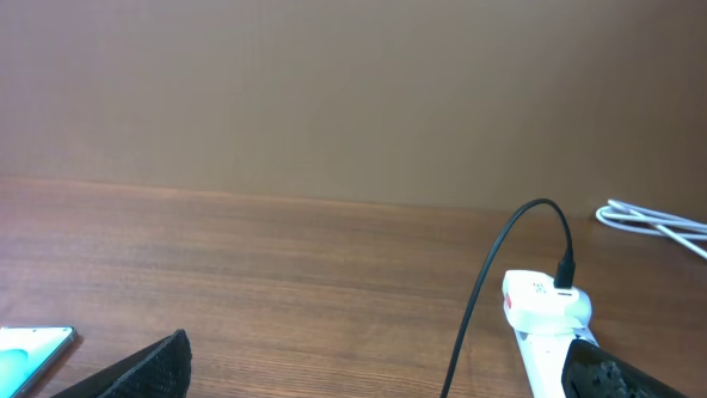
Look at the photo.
How much approach distance remains between the fingertips and the phone? Answer in a sentence. Only counting the approach direction, the phone is forward of the fingertip plane by 0.172 meters.
Which way is the phone from the fingertips, left or right, and how far? Answer in a sentence. Taken left-right from the claw, the phone is located 0.290 meters to the left.
